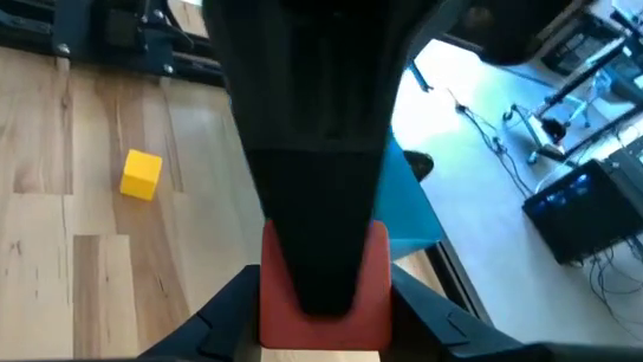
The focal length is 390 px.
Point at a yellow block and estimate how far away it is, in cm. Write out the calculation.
Pixel: (142, 170)
Opposite edges: (135, 197), (146, 154)
Apparent size = √((146 − 135)² + (197 − 154)²) = 44 px
Actual size ≈ 4.0 cm
Distance = focal length × actual size / apparent size = 390 × 4.0 / 44 = 35.5 cm
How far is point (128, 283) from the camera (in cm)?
31.1
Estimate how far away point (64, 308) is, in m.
0.280
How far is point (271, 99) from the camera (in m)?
0.063
